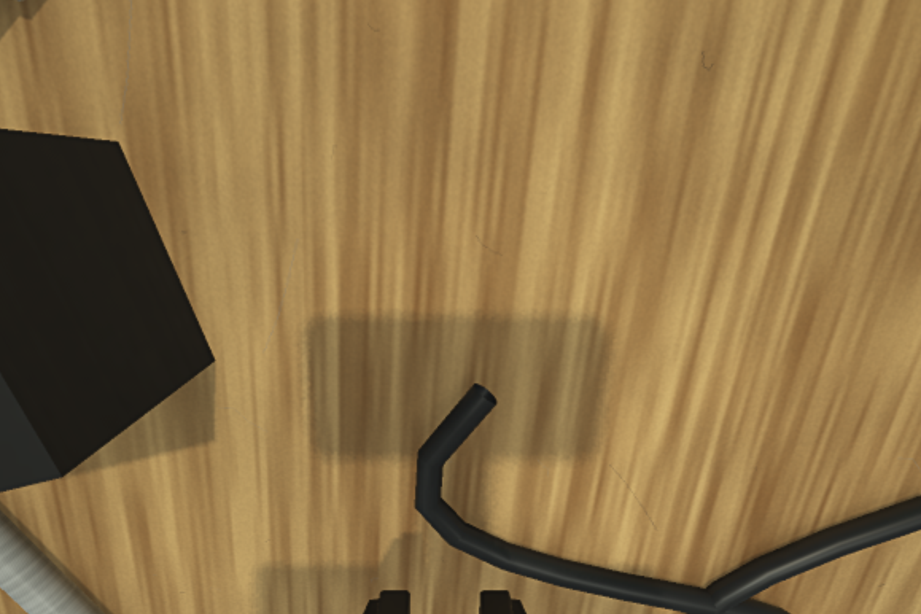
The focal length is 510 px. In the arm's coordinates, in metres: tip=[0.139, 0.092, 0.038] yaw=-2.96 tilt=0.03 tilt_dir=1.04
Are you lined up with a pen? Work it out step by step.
Pen: pixel (66, 613)
Where the gripper would land: (447, 491)
Offset right in the picture ≈ -0.093 m
Offset up in the picture ≈ -0.030 m
Picture right, in the arm's axes = (cos(yaw), sin(yaw)) = (cos(-2.96), sin(-2.96)) = (-0.984, -0.181)
Picture up, in the arm's axes = (-sin(yaw), cos(yaw)) = (0.181, -0.984)
Move = offset right × picture right + offset up × picture up = -0.093 × (-0.984, -0.181) + (-0.030) × (0.181, -0.984) = (0.086, 0.046) m
Target = tip + move = (0.139, 0.092) + (0.086, 0.046) = (0.225, 0.138) m
Length of the move = √(0.086² + 0.046²) = 0.098 m
Lined up (within 0.02 m)? 0.098 ≥ 0.02, so no
